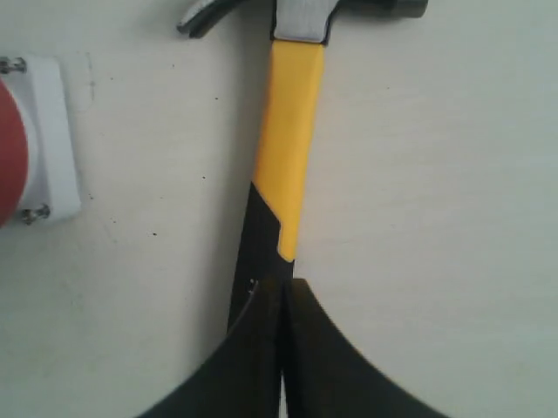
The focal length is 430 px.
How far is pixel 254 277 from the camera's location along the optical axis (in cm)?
21.5

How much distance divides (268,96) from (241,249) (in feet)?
0.254

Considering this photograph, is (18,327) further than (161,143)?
Yes

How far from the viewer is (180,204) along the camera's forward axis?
24.0cm

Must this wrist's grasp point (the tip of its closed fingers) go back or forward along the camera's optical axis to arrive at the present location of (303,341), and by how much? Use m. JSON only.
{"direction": "back", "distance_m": 0.036}

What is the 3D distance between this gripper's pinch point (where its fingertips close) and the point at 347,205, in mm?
113

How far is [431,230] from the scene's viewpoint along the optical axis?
0.717ft

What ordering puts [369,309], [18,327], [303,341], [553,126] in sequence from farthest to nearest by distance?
[18,327] → [369,309] → [553,126] → [303,341]

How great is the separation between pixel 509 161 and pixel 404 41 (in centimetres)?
7.7

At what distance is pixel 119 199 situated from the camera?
246 millimetres

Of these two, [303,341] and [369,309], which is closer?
[303,341]

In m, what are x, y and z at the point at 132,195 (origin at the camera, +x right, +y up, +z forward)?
(-0.082, -0.001, 0.244)

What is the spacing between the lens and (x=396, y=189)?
0.218 m

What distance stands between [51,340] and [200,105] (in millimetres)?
174

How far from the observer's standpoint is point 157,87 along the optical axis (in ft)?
0.763

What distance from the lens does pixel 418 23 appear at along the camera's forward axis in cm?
20.6

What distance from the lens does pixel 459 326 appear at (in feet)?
0.733

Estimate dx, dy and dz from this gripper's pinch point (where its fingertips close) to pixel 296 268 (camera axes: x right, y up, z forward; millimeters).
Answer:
(9, -7, 113)

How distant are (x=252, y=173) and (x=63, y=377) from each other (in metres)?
0.183

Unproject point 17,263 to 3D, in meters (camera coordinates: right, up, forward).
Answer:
(-0.159, -0.043, 0.264)

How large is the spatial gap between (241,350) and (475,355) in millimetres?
189

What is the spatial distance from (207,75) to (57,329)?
0.181 m

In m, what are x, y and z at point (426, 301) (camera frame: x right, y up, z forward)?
(0.077, -0.056, 0.224)

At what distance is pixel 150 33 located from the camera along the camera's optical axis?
22.9 cm

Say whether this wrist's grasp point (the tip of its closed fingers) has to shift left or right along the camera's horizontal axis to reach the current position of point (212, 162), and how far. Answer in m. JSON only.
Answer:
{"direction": "left", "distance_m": 0.037}

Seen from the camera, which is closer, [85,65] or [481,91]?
[481,91]

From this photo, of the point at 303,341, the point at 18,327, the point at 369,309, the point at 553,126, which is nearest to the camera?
the point at 303,341
